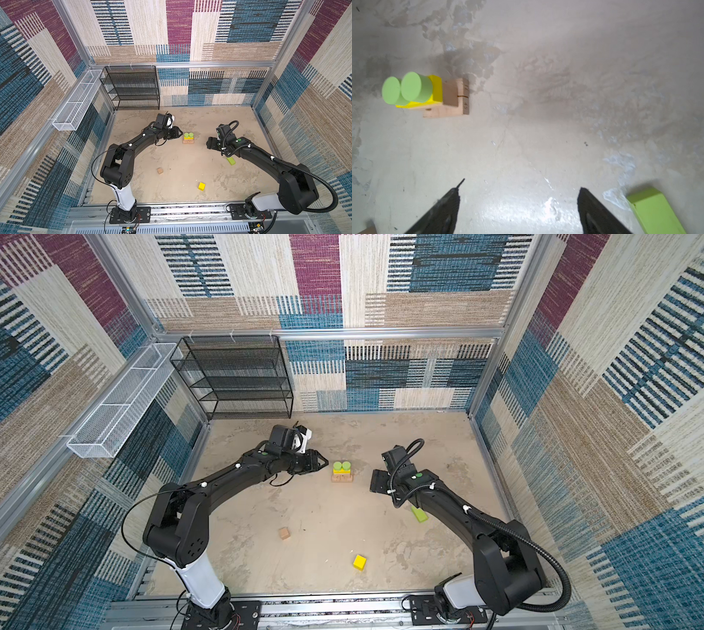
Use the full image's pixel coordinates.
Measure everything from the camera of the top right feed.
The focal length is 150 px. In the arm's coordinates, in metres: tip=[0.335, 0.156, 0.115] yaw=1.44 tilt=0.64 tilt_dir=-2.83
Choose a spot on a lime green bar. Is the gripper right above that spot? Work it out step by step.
Lime green bar: pixel (659, 217)
Going straight down, the gripper lands at: (540, 165)
Gap right in the picture: about 0.116 m
Gap up in the picture: about -0.037 m
Picture right, in the arm's axes = (cos(yaw), sin(yaw)) = (cos(1.44), sin(1.44)) = (0.130, 0.991)
Picture up, in the arm's axes = (-sin(yaw), cos(yaw)) = (-0.991, 0.130)
Move = gap right * picture right + gap up * picture up = 0.116 * (0.130, 0.991) + (-0.037) * (-0.991, 0.130) = (0.052, 0.110) m
Goal = tip + move = (0.335, 0.156) + (0.052, 0.110) = (0.387, 0.266) m
Length of the move = sqrt(0.052^2 + 0.110^2) = 0.122 m
Lined up (within 0.02 m)? 0.122 >= 0.02, so no
